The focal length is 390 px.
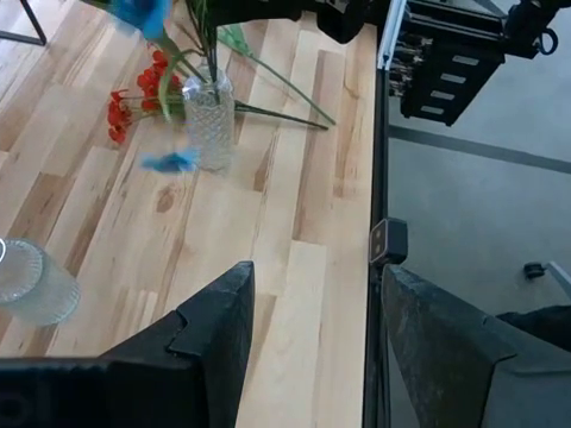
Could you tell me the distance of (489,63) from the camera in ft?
2.199

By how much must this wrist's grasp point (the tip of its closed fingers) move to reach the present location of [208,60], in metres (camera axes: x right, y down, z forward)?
(-0.078, -0.155, 0.230)

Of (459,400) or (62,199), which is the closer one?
(459,400)

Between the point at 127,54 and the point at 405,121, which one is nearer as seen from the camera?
the point at 127,54

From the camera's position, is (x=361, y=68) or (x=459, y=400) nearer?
(x=459, y=400)

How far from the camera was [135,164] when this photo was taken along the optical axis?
1.567ft

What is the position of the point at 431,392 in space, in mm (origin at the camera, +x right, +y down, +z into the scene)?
(31, 38, 80)

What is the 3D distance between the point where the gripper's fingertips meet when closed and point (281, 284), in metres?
0.329

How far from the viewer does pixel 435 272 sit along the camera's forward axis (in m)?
1.385

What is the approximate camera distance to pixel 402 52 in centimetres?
70.4

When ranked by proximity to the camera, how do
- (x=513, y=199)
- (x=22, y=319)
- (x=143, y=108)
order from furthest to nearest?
(x=513, y=199) > (x=143, y=108) > (x=22, y=319)

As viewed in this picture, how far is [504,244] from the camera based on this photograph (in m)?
1.480

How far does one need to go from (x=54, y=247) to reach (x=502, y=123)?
1930mm

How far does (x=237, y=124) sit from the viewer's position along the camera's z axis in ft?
1.721

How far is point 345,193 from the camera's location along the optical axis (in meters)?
0.497

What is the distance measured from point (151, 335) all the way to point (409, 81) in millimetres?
792

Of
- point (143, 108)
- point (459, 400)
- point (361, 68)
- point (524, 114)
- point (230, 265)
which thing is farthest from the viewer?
point (524, 114)

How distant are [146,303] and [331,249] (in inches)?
8.43

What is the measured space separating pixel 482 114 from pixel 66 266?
1.885 metres

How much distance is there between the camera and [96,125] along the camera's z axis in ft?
1.627

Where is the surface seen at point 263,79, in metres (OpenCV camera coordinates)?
(-0.032, -0.199, 0.569)

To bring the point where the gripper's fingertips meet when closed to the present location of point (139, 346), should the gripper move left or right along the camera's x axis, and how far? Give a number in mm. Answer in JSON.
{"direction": "left", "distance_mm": 34}

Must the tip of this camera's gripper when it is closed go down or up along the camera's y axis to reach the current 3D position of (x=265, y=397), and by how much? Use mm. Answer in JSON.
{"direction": "down", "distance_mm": 161}

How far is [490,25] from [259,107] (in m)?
0.454

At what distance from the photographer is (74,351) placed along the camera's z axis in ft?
1.230

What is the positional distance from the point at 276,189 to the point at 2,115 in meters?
0.357

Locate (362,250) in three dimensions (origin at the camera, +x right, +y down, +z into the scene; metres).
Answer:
(0.093, 0.044, 0.464)
